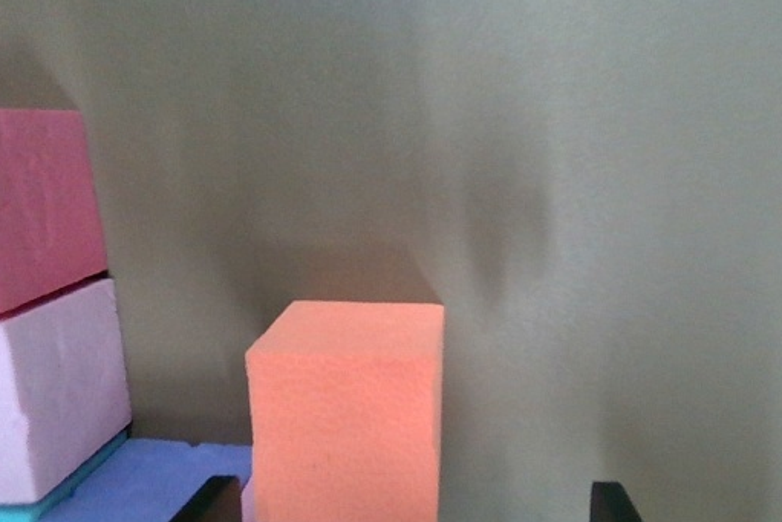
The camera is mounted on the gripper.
<question>Suppose a sheet of paper hides the photo's right half. Would most of the pale pink block seen at column 43, row 381 be hidden? Answer in JSON.</question>
<answer>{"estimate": "no"}</answer>
<question>To bring the pale pink block seen at column 43, row 381 and the gripper together by moving only the pale pink block seen at column 43, row 381, which way should it go in the camera view: left or right? Answer in JSON.</question>
<answer>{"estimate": "right"}</answer>
